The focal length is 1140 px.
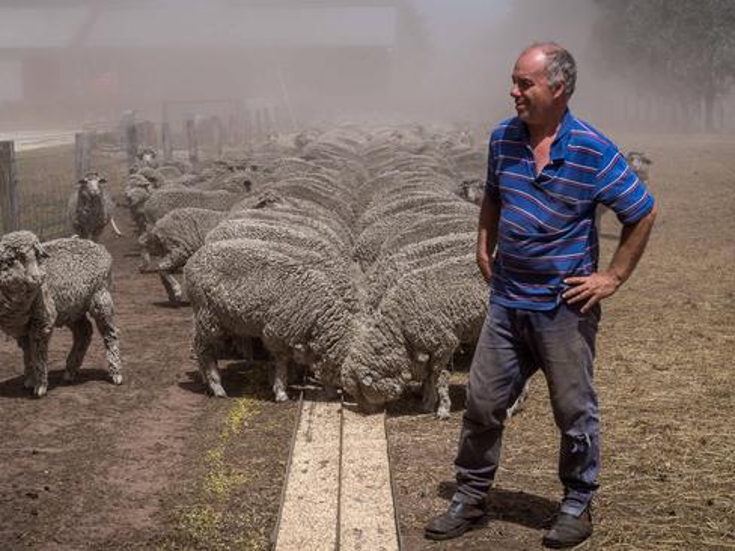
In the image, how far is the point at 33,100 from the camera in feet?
226

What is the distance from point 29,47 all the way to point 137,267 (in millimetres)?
59060

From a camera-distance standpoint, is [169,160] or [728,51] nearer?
[169,160]

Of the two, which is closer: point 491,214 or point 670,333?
point 491,214

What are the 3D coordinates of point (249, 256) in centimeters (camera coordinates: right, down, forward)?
(-92, -15, 884)

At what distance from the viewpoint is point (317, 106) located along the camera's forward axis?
6906cm

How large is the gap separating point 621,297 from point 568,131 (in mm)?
7917

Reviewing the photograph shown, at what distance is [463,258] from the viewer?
853 cm

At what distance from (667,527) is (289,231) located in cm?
471

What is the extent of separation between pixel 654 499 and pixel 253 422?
310 centimetres

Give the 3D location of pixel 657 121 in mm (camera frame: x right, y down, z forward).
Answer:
(20027, -10670, 79458)

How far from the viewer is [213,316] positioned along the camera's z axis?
8920mm

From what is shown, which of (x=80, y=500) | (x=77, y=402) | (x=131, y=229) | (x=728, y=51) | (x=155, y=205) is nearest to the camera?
(x=80, y=500)

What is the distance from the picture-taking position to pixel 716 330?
10950mm

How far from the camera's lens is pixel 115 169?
3088cm

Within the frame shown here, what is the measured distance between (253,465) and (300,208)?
17.5ft

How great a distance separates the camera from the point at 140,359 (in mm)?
10371

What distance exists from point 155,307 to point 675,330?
5689 mm

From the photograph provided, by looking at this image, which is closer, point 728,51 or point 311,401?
point 311,401

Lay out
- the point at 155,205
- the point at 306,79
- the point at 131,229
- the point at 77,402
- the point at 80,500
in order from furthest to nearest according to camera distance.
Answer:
the point at 306,79
the point at 131,229
the point at 155,205
the point at 77,402
the point at 80,500

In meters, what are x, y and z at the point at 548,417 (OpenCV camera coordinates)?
(1.31, 1.03, 8.29)

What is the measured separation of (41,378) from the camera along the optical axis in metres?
8.83

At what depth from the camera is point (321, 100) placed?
240ft
